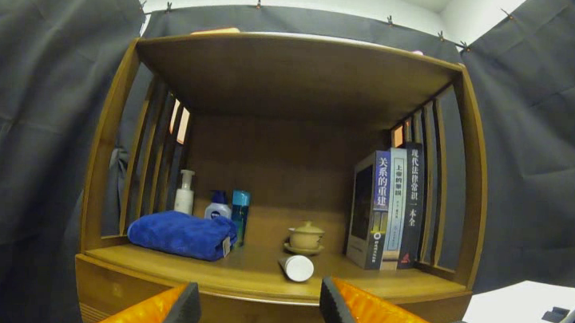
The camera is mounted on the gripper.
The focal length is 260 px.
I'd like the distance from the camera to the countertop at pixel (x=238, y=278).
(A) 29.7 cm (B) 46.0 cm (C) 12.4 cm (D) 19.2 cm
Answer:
(A)
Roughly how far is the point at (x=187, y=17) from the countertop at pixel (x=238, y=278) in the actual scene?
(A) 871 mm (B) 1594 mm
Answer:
(B)
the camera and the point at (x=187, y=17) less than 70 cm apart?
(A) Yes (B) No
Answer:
(B)
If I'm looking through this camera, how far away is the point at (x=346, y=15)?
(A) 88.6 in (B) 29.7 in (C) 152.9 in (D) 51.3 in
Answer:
(D)
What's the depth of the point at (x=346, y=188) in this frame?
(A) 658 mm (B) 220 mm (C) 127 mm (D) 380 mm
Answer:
(A)
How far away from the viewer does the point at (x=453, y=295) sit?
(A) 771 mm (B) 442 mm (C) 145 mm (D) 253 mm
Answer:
(D)
